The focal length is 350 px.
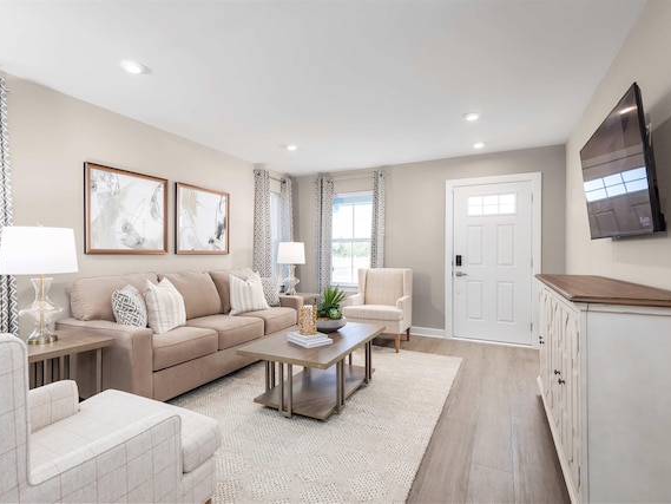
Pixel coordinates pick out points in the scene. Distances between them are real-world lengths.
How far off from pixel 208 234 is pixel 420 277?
284 cm

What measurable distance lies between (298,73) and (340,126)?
111cm

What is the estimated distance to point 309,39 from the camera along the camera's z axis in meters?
2.08

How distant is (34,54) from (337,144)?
2.73 metres

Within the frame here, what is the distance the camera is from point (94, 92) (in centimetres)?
273

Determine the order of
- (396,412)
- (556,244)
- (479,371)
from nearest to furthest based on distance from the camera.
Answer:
1. (396,412)
2. (479,371)
3. (556,244)

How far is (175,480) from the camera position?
124 centimetres

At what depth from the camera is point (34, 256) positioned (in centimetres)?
209

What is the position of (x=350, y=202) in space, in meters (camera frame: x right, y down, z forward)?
(0.23, -0.76, 5.46)

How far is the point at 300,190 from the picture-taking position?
18.7 ft

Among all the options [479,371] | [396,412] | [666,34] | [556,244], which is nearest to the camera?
[666,34]

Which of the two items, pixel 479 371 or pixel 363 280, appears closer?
pixel 479 371

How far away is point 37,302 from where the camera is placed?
2.31 meters

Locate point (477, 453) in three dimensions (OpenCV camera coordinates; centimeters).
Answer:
(80, 114, 201)

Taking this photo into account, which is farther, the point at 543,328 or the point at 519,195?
the point at 519,195

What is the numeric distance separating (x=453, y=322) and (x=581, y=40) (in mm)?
3358

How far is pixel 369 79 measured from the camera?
258 centimetres

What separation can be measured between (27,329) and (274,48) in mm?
2653

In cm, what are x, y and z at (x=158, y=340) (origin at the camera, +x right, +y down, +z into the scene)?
(-130, 65, 257)

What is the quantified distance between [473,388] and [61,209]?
3655 millimetres

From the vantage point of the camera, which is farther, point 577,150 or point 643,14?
point 577,150

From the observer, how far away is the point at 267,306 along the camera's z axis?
4.05 metres

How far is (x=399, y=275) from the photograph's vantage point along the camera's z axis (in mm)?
4684
